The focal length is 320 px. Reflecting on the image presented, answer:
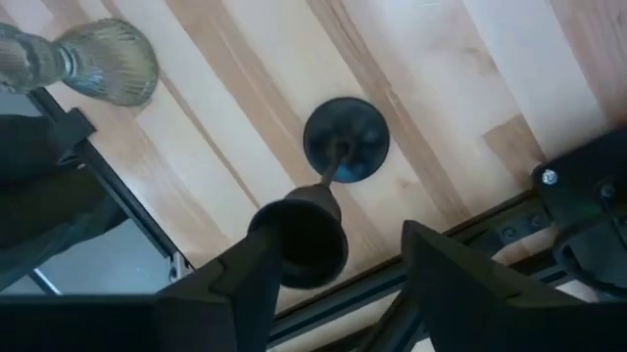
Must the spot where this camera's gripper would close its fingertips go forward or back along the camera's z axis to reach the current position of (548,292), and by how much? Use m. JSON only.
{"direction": "back", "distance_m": 0.051}

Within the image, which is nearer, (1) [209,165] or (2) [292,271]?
(2) [292,271]

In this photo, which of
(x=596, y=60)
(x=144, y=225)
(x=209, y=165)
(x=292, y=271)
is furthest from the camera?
(x=144, y=225)

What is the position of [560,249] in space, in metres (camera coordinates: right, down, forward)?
(0.165, 0.049, 0.210)

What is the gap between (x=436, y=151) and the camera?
240 mm

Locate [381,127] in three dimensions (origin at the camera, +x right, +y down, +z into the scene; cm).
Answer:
(4.9, -3.6, 23.2)

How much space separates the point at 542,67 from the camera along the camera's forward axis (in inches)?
8.33

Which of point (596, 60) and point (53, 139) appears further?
point (53, 139)

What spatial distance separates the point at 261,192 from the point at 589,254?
9.47 inches

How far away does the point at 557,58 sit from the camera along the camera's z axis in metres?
0.208

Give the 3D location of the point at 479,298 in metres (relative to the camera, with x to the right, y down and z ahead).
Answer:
(0.033, 0.024, 0.062)

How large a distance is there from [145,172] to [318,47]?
0.631ft

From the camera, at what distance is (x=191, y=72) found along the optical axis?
256mm

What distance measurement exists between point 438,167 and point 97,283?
5.820 feet

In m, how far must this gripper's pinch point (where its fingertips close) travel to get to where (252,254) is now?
0.042

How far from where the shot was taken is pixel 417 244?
89 mm

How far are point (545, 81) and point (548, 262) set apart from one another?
0.129 meters

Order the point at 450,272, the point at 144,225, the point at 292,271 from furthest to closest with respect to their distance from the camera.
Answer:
the point at 144,225 → the point at 292,271 → the point at 450,272

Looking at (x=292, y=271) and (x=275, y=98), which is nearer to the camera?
(x=292, y=271)

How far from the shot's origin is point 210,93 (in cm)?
25.8

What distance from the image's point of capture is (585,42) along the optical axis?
0.667ft

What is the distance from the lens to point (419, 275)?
0.088 meters

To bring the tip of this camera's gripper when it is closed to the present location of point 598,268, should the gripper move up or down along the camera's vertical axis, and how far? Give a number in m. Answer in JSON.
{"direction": "down", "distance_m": 0.042}

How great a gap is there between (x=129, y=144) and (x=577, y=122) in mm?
355

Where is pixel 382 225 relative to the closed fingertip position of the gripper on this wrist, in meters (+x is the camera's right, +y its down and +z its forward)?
(0.046, 0.022, 0.156)

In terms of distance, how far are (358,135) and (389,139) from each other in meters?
0.023

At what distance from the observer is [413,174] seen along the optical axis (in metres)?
0.248
